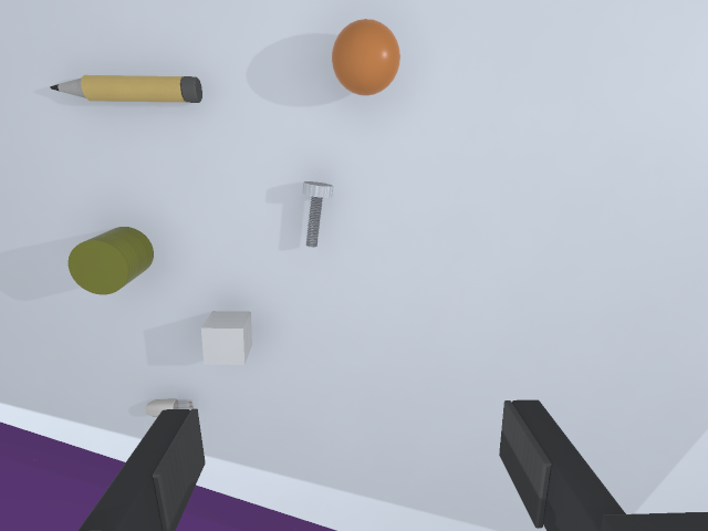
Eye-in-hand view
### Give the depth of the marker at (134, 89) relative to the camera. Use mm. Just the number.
295

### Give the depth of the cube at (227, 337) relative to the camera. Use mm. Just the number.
341

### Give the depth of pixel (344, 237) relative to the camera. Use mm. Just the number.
355

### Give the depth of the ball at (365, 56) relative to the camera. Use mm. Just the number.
269

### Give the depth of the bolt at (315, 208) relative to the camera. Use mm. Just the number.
330

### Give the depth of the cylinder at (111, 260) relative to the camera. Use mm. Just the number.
303

